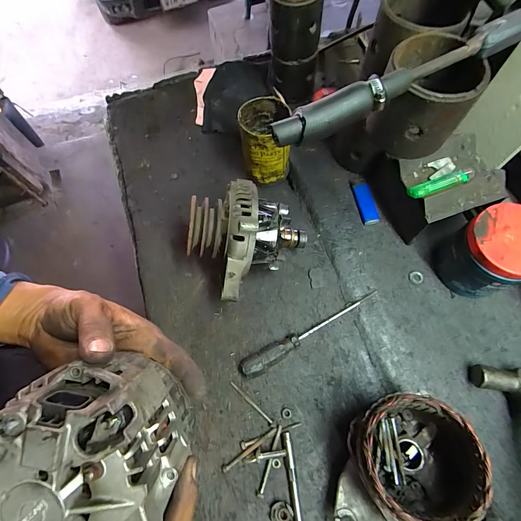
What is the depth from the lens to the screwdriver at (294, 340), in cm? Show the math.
Opposite edges: (243, 377), (373, 290)
Real size parallel to the image plane ≈ 21.1 cm
Size in the image = √((373 − 243)² + (377 − 290)²) = 156 px
Focal length ≈ 310 px
Depth = focal length × real size ÷ size in the image = 310 × 21.1 ÷ 156 = 41.9 cm
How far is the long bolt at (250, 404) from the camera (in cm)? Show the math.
Opposite edges: (230, 381), (273, 424)
Real size parallel to the image plane ≈ 7.8 cm
Size in the image = √((273 − 230)² + (424 − 381)²) = 61 px
Depth = focal length × real size ÷ size in the image = 310 × 7.8 ÷ 61 = 39.6 cm
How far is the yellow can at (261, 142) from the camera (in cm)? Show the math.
Opposite edges: (261, 96), (275, 182)
Real size parallel to the image plane ≈ 13.6 cm
Size in the image = √((275 − 261)² + (182 − 96)²) = 87 px
Depth = focal length × real size ÷ size in the image = 310 × 13.6 ÷ 87 = 48.5 cm
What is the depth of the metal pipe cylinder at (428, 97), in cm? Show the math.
Opposite edges: (462, 40), (380, 150)
Real size parallel to the image plane ≈ 14.0 cm
Size in the image = √((462 − 380)² + (150 − 40)²) = 137 px
Depth = focal length × real size ÷ size in the image = 310 × 14.0 ÷ 137 = 31.7 cm
